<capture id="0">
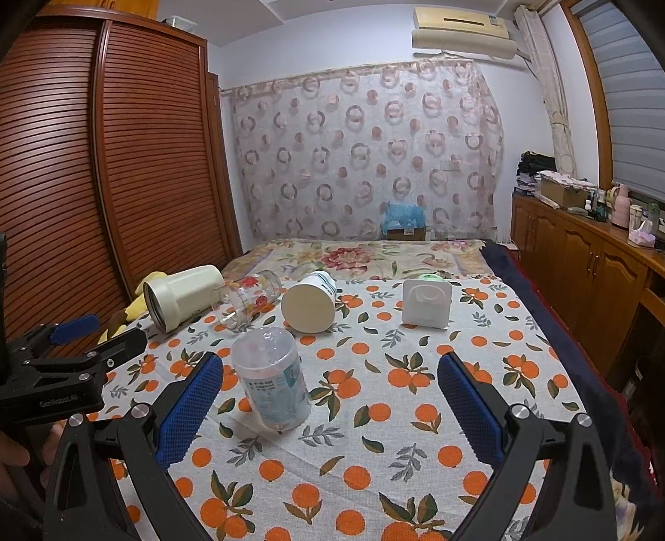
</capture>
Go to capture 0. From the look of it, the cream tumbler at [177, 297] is 361 millimeters from the camera.
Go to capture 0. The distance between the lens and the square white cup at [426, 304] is 320 millimeters.
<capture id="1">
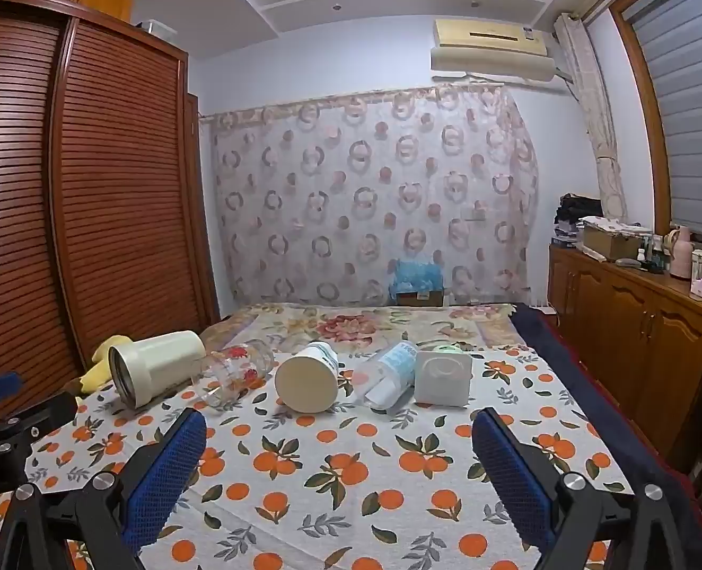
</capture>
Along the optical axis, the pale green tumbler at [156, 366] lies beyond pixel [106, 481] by 313 millimeters.
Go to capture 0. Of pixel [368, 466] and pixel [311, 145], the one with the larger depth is pixel [311, 145].
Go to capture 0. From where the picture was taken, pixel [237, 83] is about 1946 millimeters away.
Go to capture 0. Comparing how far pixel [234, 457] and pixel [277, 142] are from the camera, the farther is pixel [277, 142].
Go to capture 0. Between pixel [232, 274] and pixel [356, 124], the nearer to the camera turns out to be pixel [232, 274].
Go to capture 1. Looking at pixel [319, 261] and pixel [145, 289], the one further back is pixel [319, 261].
